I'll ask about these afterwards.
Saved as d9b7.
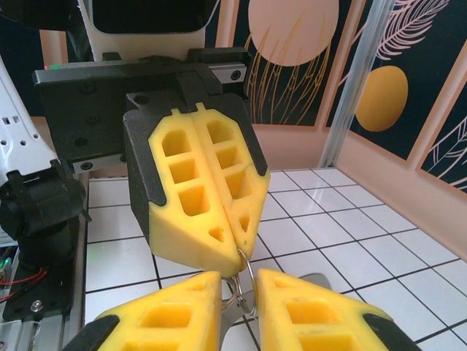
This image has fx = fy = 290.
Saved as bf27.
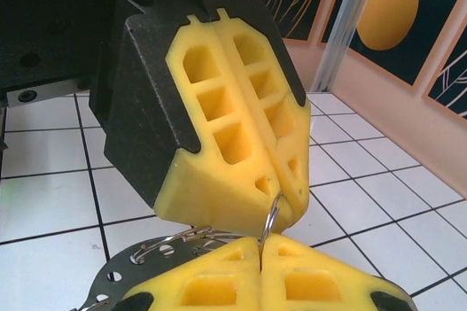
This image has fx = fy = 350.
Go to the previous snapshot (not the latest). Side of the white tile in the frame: left.
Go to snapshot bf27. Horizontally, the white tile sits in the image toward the left.
